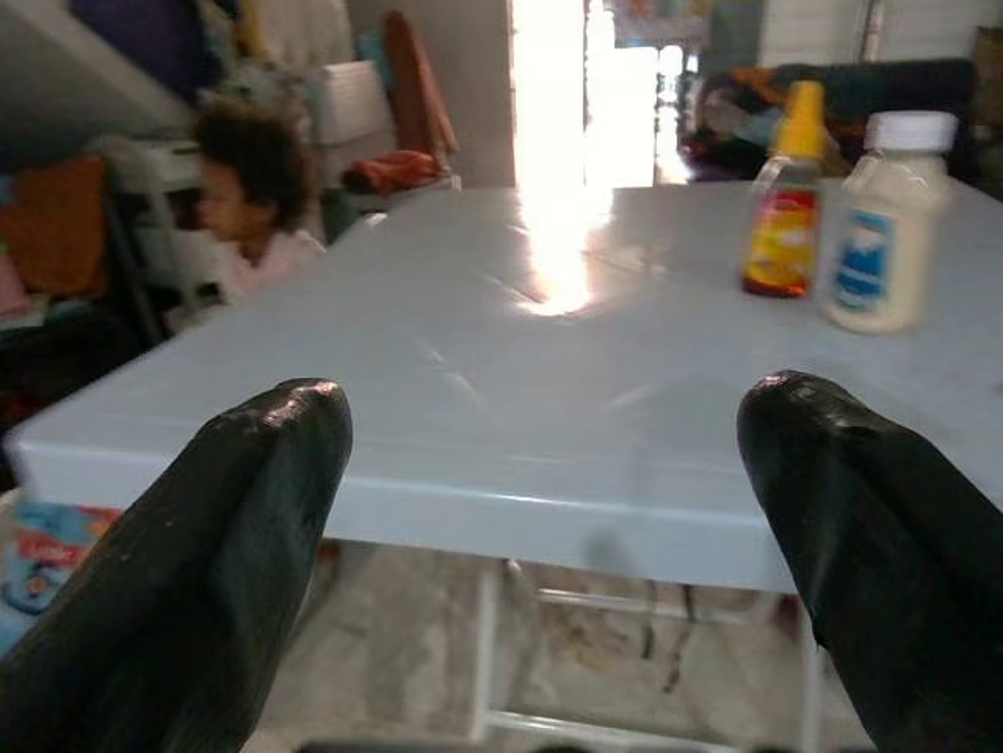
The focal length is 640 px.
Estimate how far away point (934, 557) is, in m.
0.06
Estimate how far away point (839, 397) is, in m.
0.09
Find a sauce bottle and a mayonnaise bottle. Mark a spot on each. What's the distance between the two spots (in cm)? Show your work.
Sauce bottle: pixel (778, 267), depth ≈ 45.6 cm
Mayonnaise bottle: pixel (897, 189), depth ≈ 36.1 cm
Difference across the image ≈ 4.0 cm
Depth difference = 45.6 − 36.1 = 9.5 cm
Distance = √(difference across the image² + depth difference²) = √(4.0² + 9.5²) = 10.3 cm
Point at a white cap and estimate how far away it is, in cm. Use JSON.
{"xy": [914, 129], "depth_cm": 35.0}
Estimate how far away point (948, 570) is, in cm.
6.0
